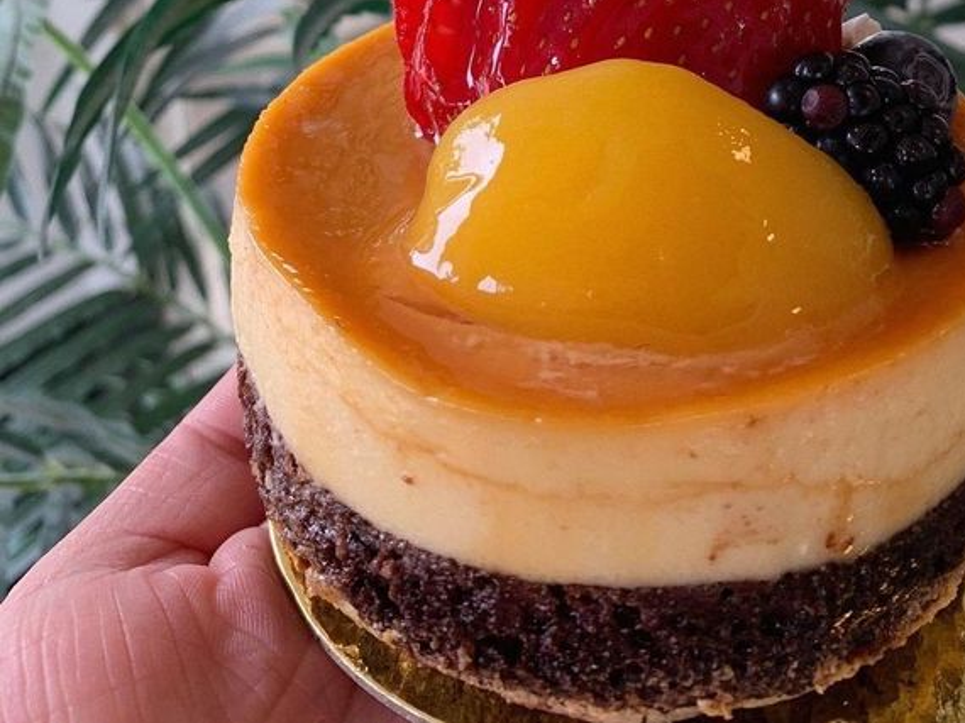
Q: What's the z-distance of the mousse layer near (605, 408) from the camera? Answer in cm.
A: Relative to the camera, the mousse layer near (605, 408) sits at a depth of 21.2 cm.
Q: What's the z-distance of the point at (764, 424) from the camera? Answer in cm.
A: Relative to the camera, the point at (764, 424) sits at a depth of 21.2 cm.
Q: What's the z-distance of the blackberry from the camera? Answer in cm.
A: Relative to the camera, the blackberry sits at a depth of 22.9 cm.
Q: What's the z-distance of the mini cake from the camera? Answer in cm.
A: Relative to the camera, the mini cake sits at a depth of 21.7 cm.
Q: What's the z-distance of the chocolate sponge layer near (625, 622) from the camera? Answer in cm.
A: Relative to the camera, the chocolate sponge layer near (625, 622) sits at a depth of 22.0 cm.
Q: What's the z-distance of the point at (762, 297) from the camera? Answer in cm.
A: Relative to the camera, the point at (762, 297) sits at a depth of 21.9 cm.
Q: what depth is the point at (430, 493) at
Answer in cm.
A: The distance from the camera to the point at (430, 493) comes out to 21.9 cm.
